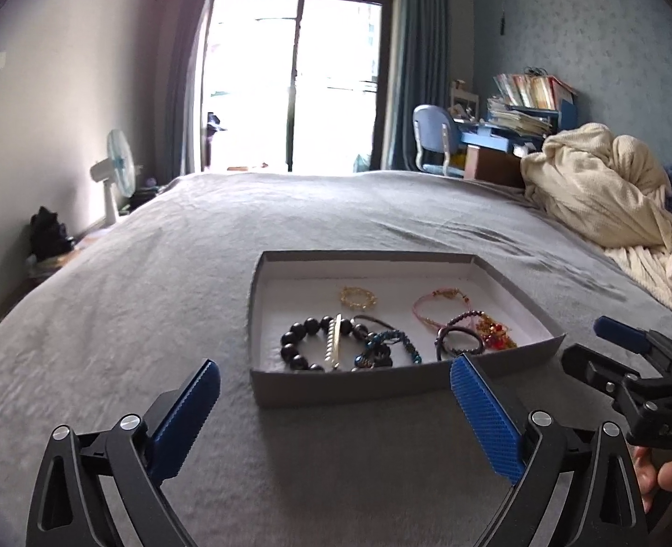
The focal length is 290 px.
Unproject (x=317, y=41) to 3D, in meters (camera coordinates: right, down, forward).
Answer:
(-0.172, -2.149, 2.040)

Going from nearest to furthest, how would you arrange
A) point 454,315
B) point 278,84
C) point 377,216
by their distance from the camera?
point 454,315 → point 377,216 → point 278,84

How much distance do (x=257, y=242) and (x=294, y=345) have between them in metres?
0.246

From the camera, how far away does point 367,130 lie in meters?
2.466

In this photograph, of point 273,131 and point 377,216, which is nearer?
point 377,216

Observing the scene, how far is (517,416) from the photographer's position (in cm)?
6.5

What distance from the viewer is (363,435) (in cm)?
16.2

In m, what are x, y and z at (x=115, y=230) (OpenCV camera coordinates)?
(-0.437, -0.088, 0.447)

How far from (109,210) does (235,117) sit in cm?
170.1

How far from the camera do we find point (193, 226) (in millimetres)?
476

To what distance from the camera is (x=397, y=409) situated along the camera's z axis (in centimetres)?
18.3

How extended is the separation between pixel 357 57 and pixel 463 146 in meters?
1.378

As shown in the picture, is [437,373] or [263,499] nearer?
[263,499]

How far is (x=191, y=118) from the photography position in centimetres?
193.9

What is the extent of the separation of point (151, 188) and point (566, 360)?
2288mm

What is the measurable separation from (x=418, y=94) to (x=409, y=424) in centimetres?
253.1

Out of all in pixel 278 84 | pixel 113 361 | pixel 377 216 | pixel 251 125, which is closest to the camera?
pixel 113 361

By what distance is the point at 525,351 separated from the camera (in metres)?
0.200

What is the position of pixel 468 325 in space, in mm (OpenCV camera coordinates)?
(141, 55, 281)

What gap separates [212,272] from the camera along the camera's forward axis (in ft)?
1.111

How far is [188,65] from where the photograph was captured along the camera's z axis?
164.5cm

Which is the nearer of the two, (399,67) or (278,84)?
(399,67)

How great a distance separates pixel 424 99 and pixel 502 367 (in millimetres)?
2477
